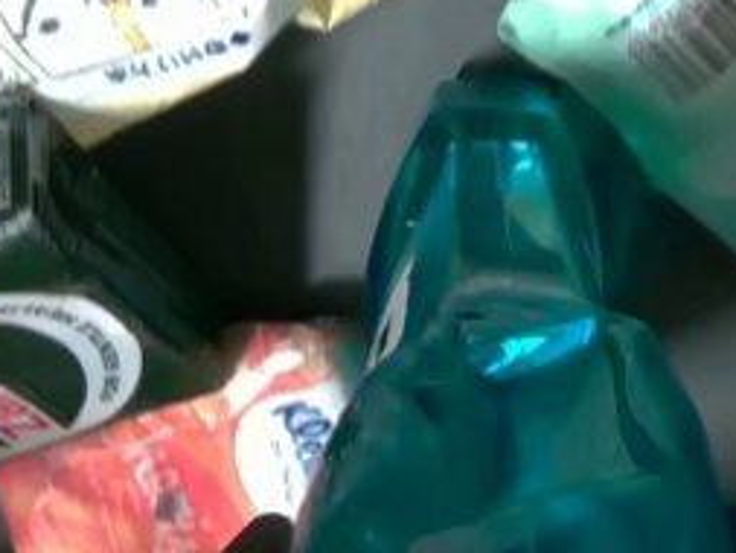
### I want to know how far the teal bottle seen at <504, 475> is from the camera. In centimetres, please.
Roughly 7.3 cm

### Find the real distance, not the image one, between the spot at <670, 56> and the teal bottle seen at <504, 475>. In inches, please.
Roughly 3.9 in

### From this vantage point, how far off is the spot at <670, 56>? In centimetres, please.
Roughly 14.9 cm

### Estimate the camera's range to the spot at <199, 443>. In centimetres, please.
Roughly 18.2 cm

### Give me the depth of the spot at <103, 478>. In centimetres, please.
Roughly 18.6 cm

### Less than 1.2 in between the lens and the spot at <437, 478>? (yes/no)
No

